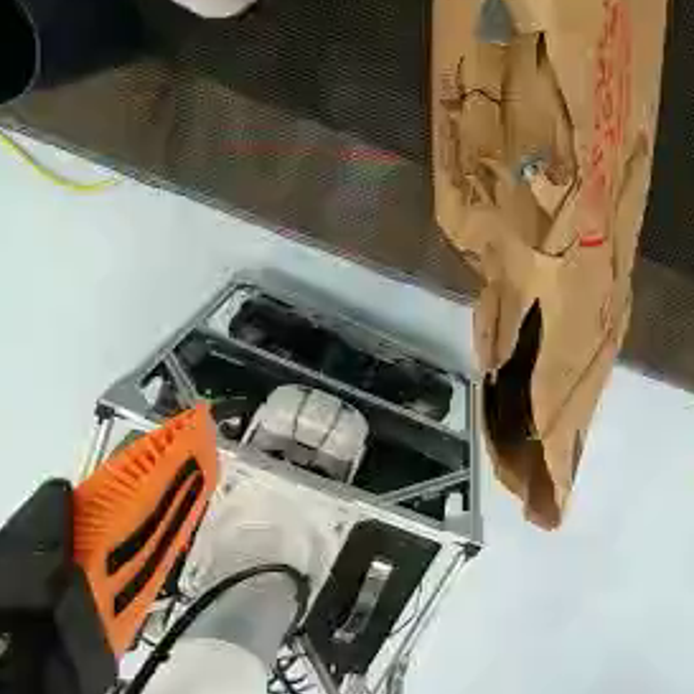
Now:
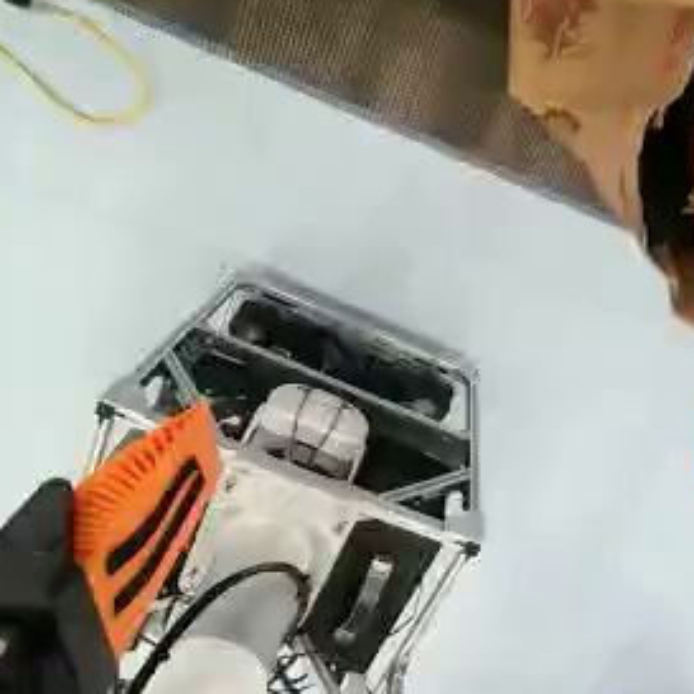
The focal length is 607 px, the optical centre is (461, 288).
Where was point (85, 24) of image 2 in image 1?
hidden
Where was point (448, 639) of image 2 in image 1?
[432, 670]
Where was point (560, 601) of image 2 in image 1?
[540, 633]
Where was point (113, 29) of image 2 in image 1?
hidden
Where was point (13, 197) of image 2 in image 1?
[1, 258]
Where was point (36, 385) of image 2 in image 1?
[27, 433]
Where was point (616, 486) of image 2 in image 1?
[591, 523]
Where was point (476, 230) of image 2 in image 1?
hidden
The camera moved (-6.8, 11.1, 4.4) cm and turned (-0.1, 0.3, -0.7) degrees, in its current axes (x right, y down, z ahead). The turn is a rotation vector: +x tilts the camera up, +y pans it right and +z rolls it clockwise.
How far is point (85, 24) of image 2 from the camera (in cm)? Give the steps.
Same point in image 1: hidden, so can't triangulate
Depth ≈ 109.0 cm
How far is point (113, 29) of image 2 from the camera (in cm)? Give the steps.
Same point in image 1: hidden, so can't triangulate
Depth ≈ 113.6 cm
